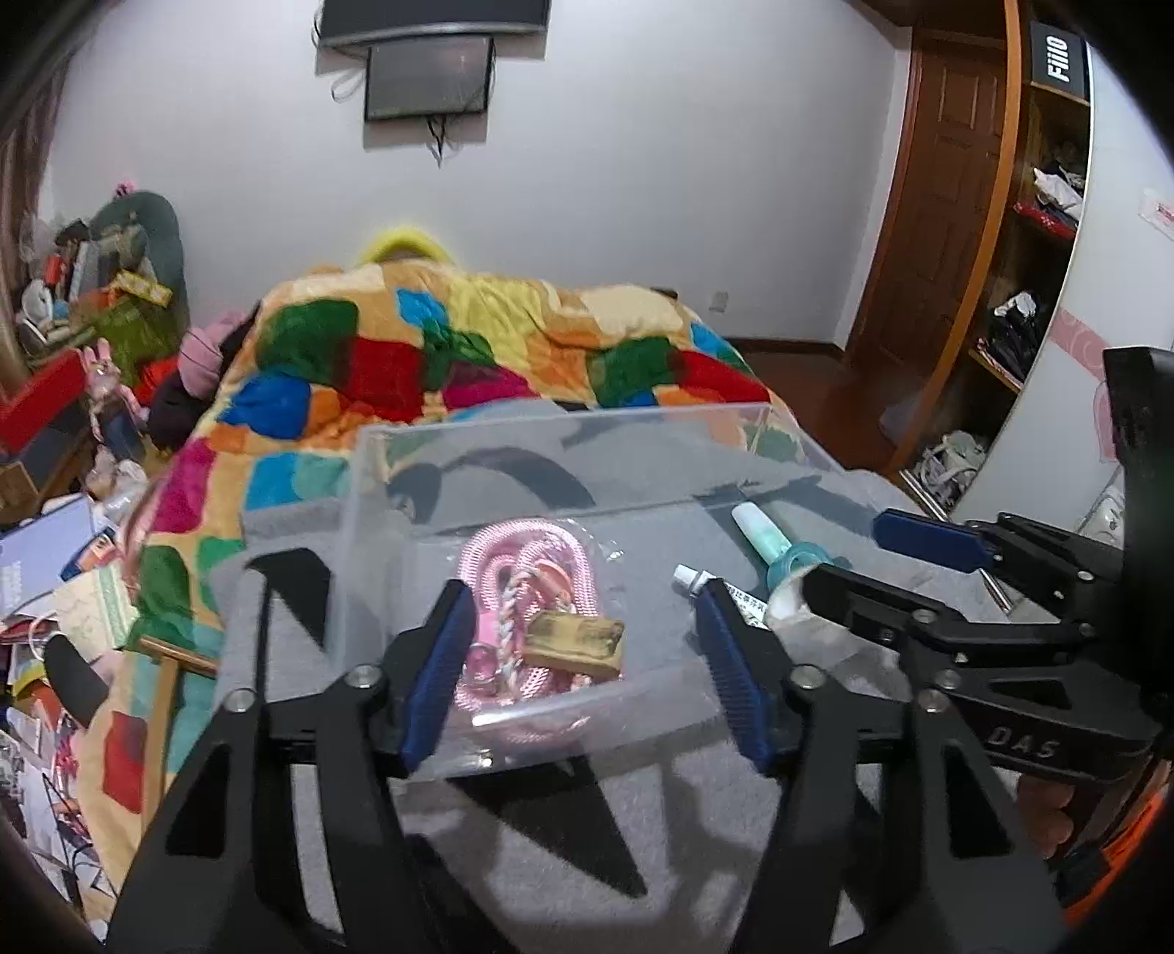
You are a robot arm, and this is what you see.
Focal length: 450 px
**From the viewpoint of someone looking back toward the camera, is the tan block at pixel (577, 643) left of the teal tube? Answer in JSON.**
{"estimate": "no"}

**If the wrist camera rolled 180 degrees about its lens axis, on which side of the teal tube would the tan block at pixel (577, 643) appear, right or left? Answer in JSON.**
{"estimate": "right"}

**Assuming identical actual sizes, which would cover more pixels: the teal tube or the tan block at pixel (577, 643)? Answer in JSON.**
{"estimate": "the tan block"}

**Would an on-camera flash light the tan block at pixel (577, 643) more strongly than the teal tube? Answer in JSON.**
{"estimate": "yes"}

